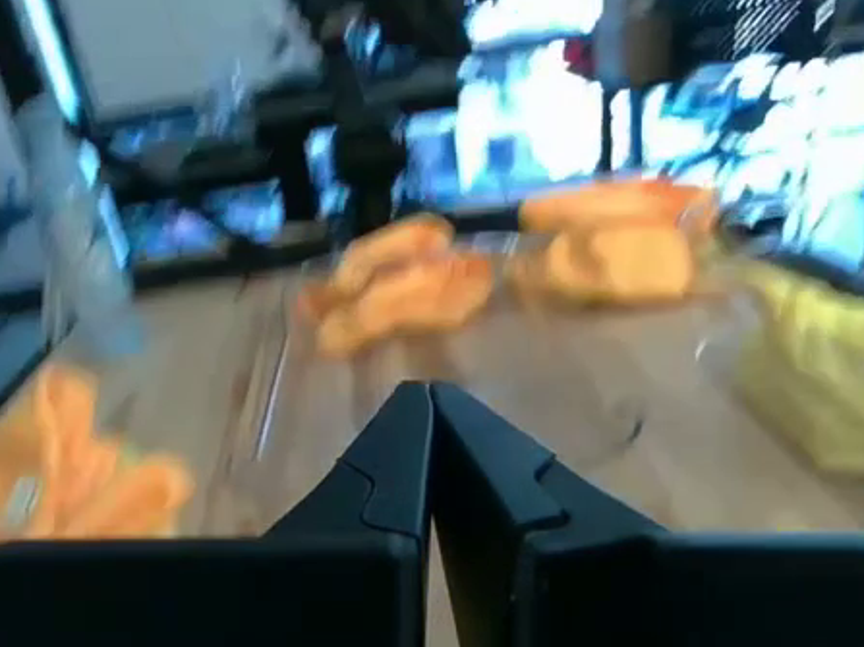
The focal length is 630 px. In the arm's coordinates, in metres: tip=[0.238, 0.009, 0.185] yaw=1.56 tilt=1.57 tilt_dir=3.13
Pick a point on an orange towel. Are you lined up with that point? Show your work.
Orange towel: pixel (39, 481)
Spot straight below the gripper: below the picture
Error right in the picture ≈ -0.207 m
Error up in the picture ≈ 0.184 m
Picture right, in the arm's axes = (cos(yaw), sin(yaw)) = (cos(1.56), sin(1.56)) = (0.011, 1.000)
Picture up, in the arm's axes = (-sin(yaw), cos(yaw)) = (-1.000, 0.011)
Move = error right × picture right + error up × picture up = -0.207 × (0.011, 1.000) + 0.184 × (-1.000, 0.011) = (-0.186, -0.205) m
New position = tip + move = (0.238, 0.009) + (-0.186, -0.205) = (0.052, -0.196) m
Length of the move = √((-0.186)² + (-0.205)²) = 0.277 m
Lined up (within 0.02 m)? 0.277 ≥ 0.02, so no
